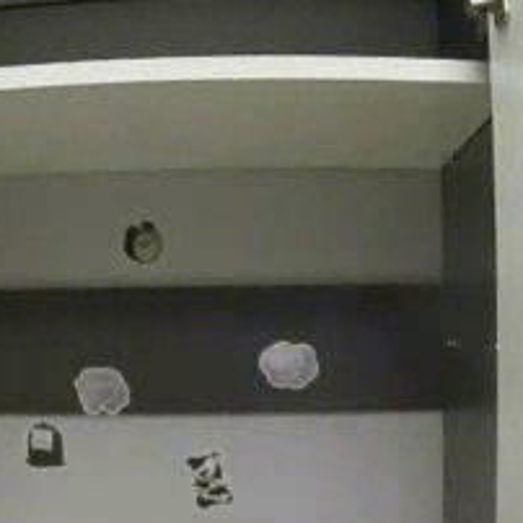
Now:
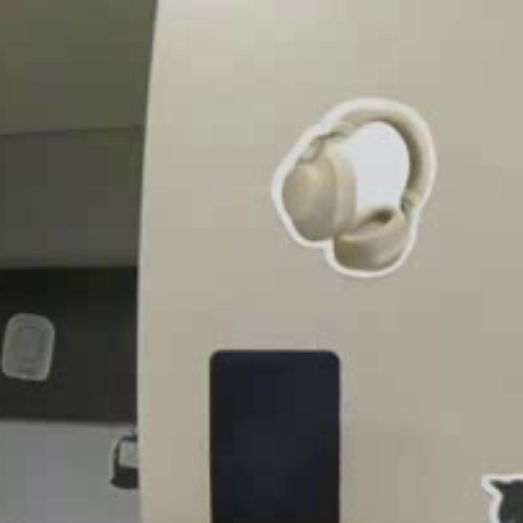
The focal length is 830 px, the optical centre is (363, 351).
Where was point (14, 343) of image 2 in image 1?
out of view
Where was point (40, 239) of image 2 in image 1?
out of view
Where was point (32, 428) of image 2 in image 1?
out of view
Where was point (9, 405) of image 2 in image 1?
out of view
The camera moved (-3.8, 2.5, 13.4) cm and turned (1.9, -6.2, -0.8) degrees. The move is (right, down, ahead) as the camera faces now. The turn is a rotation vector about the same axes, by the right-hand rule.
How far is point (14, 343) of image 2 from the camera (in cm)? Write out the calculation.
Match in image 1: out of view, so can't triangulate
Estimated depth ≈ 55.3 cm
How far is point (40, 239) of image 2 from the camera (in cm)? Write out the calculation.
Match in image 1: out of view, so can't triangulate
Estimated depth ≈ 55.4 cm
